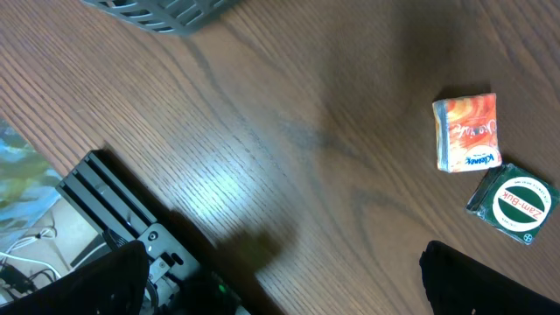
The distance from the surface at column 192, row 296 to the surface at column 183, row 172 is 13.1cm.
The surface at column 173, row 267 and the surface at column 254, row 150 sit about 14.8cm from each other.
The distance between the lens and the surface at column 183, row 172 is 31.9cm.
The surface at column 237, row 275 lies at a distance from the surface at column 243, row 32 of about 27.0cm.
The depth of the surface at column 484, row 83 is 29.9cm.
The range from the camera to the surface at column 237, row 275 is 32.5cm.
The distance between the lens and the surface at column 243, row 32 is 30.6cm.
From the lens, the surface at column 192, row 296 is about 29.3cm away.
